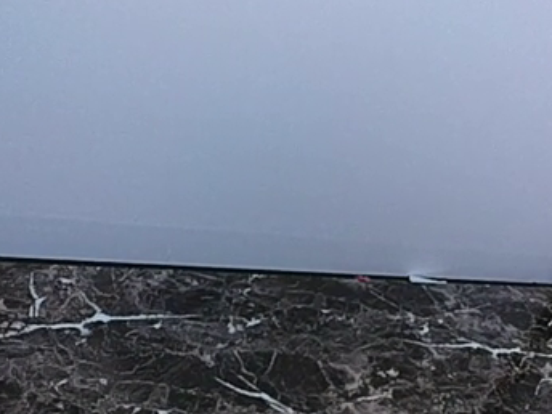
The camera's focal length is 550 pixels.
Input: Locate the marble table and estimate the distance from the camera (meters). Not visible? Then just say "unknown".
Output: (246, 385), 0.494m
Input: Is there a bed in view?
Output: No.
